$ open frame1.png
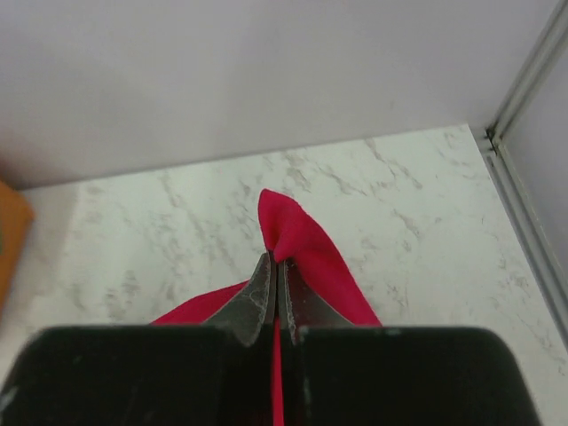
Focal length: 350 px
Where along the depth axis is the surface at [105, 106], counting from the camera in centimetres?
58.1 cm.
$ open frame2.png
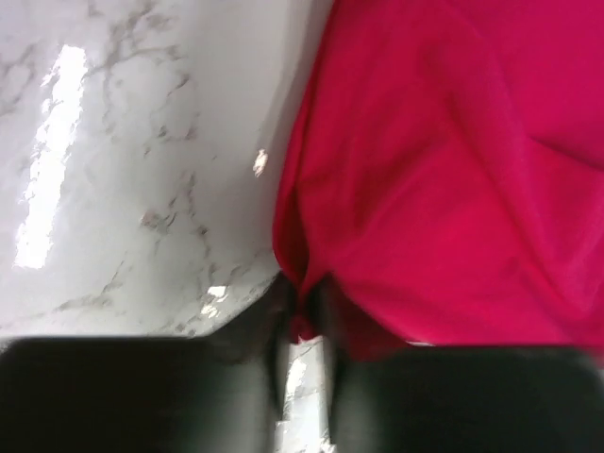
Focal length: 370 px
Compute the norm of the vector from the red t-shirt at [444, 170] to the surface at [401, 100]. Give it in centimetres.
Straight line: 3.6 cm.
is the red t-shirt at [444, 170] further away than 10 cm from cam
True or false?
True.
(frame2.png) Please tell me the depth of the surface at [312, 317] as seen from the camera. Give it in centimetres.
Approximately 13.8 cm.
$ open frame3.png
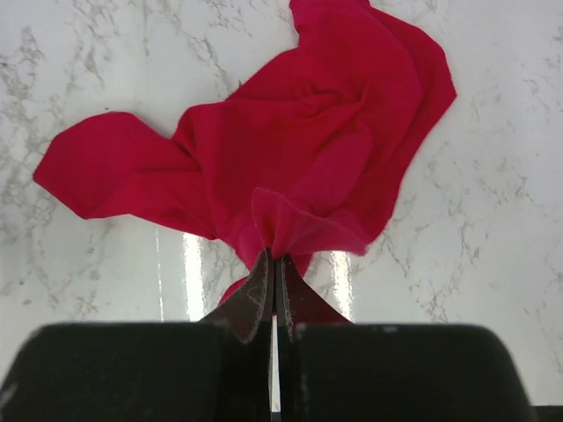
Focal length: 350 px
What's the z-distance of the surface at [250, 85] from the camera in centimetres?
39.0 cm or so.
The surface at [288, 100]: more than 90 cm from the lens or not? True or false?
False.
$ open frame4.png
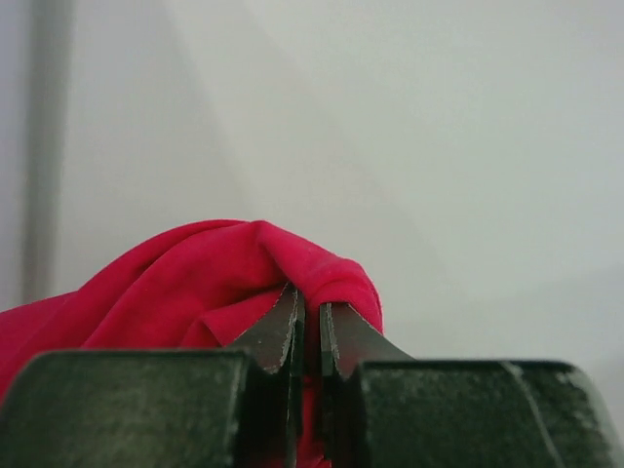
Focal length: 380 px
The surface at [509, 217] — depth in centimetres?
The depth is 41.6 cm.
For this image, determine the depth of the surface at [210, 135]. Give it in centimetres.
Approximately 42.6 cm.
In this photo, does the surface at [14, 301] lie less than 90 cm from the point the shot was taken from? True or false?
True.
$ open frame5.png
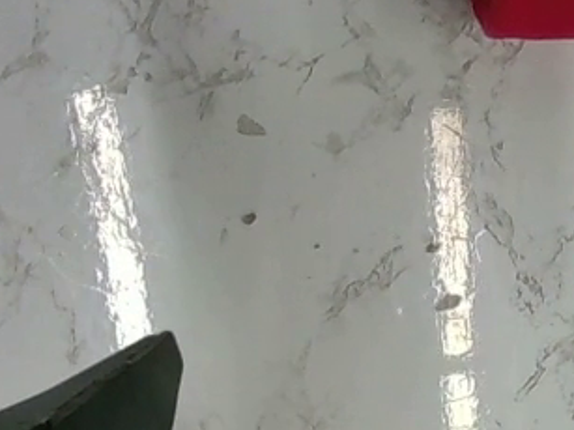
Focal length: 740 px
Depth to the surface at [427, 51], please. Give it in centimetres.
About 26.9 cm from the camera.
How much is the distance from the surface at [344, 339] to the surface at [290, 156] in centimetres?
Approximately 7.6 cm.
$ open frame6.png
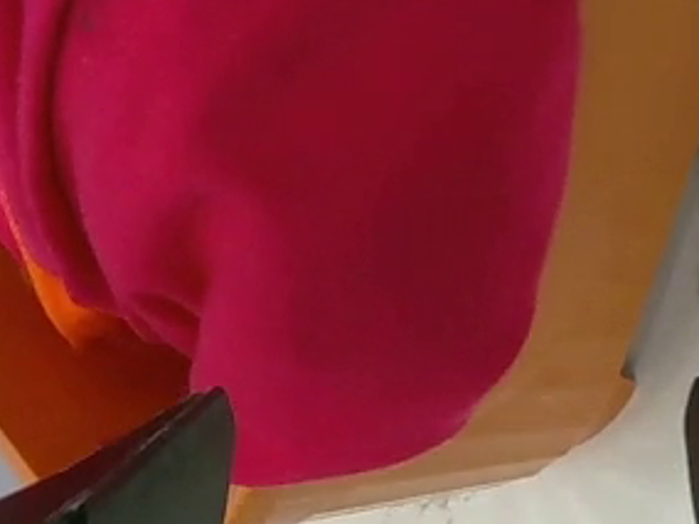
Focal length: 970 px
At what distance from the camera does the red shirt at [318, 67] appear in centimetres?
Maybe 14.8 cm.
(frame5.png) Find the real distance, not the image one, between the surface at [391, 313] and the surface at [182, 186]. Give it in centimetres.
Around 9.4 cm, point to point.
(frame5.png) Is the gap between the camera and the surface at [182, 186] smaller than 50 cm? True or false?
True.
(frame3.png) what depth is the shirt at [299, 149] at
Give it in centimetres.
About 37.9 cm.
